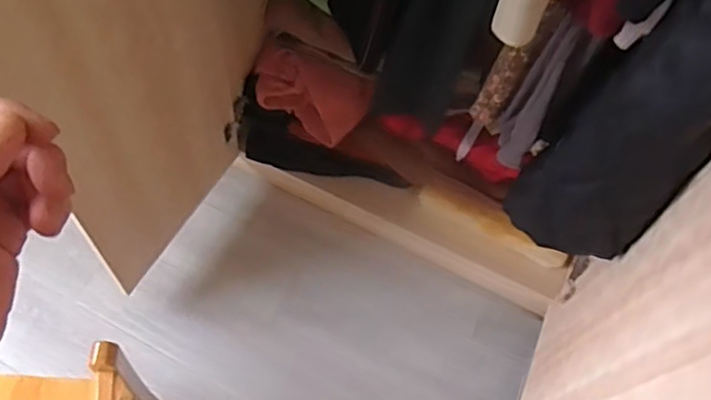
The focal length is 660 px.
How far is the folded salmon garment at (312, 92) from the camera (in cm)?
135.9
